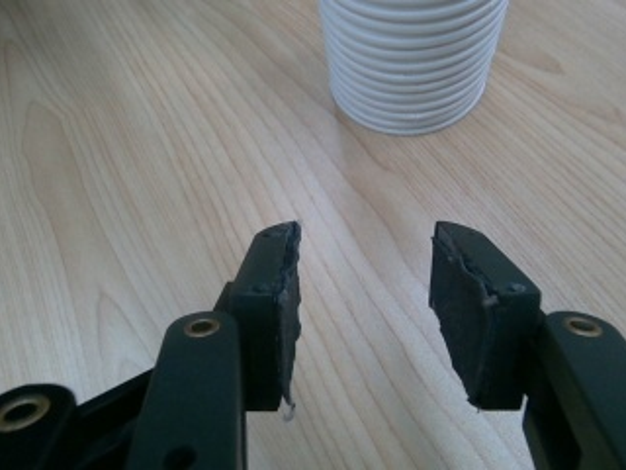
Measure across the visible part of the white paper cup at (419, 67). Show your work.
Real span ~ 6.4 cm
Edges: (329, 67), (488, 67)
Span in pixels = 488 - 329 = 159 px
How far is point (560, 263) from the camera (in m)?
0.16
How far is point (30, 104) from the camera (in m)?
0.23
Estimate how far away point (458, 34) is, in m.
0.14
